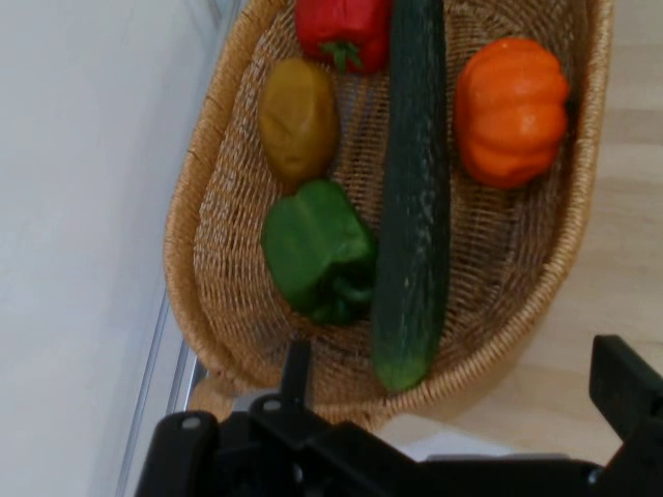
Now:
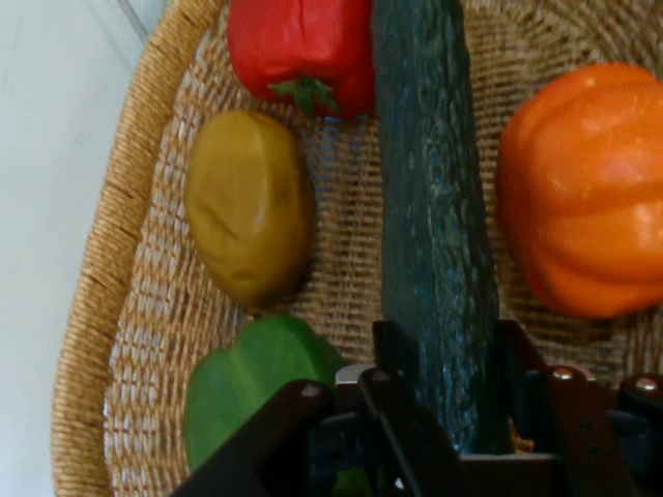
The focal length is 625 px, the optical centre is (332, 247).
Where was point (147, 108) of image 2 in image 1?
[236, 54]
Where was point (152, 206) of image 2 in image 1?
[233, 118]
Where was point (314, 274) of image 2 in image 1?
[335, 173]
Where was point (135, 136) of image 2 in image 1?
[227, 70]
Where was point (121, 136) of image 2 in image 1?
[219, 69]
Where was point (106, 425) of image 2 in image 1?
[195, 248]
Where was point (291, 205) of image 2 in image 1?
[326, 120]
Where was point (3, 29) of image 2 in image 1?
out of view
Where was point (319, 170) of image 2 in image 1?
[344, 107]
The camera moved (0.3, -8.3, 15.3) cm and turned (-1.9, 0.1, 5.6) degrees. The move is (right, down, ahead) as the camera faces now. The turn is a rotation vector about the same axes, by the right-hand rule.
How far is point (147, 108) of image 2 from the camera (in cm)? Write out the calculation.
Match in image 1: (236, 54)
Lens distortion: small
Corrected for the turn = (236, 54) rotated by (1.9, -0.1, -5.6) degrees = (214, 42)
Parallax in x = 214 - 147 = 67 px
Pixels from centre = 214 - 332 = -118 px
Depth = (focal length * move right - pixels from centre * move ahead) / parallax = (625 * 0.3 - (-118) * 15.3) / 67 = (187.5 - (-1805.4)) / 67 = 1992.9 / 67 = 29.7 cm
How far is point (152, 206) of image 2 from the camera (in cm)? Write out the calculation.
Match in image 1: (233, 118)
Lens distortion: small
Corrected for the turn = (233, 118) rotated by (1.9, -0.1, -5.6) degrees = (218, 107)
Parallax in y = 107 - 206 = -99 px
Pixels from centre = 107 - 247 = -140 px
Depth = (focal length * move down - pixels from centre * move ahead) / parallax = (625 * (-8.3) - (-140) * 15.3) / (-99) = (-5187.5 - (-2142)) / (-99) = -3045.5 / (-99) = 30.8 cm
